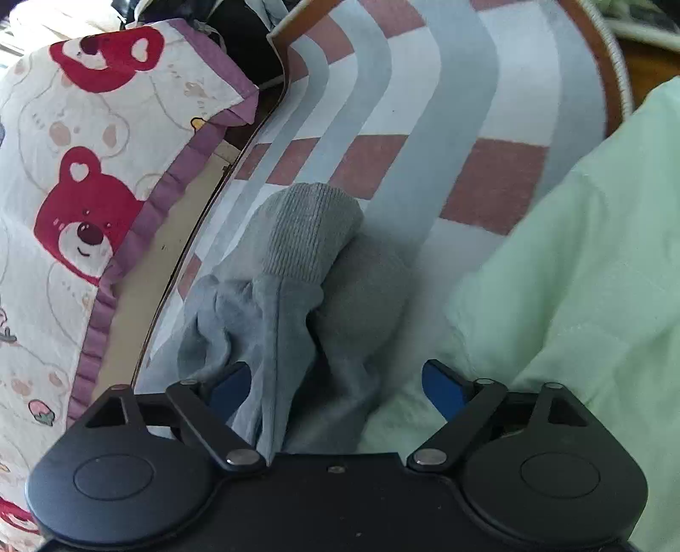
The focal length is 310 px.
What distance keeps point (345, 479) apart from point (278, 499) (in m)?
0.01

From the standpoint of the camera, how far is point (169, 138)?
0.42 meters

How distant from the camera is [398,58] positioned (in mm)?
234

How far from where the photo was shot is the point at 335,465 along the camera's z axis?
5.7 centimetres

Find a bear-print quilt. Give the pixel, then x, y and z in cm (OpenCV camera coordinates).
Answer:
(85,191), at (-39.3, -16.0, 37.3)

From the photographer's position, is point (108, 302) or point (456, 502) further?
point (108, 302)

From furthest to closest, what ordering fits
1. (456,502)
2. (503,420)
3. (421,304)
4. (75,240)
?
(75,240), (421,304), (503,420), (456,502)

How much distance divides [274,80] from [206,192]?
0.742 ft

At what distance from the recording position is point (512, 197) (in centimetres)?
13.9

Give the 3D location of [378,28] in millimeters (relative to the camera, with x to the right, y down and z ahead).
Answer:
(45, -264, 235)

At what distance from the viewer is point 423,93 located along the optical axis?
0.21m

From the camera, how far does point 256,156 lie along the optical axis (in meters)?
0.44

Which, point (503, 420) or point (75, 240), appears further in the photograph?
point (75, 240)

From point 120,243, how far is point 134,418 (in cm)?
47.8

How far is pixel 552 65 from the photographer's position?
119 mm

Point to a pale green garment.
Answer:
(574,297)

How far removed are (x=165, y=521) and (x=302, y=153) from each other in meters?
0.35

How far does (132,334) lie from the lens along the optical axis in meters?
0.51

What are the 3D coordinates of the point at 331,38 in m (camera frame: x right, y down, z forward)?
(-0.002, -0.304, 0.293)
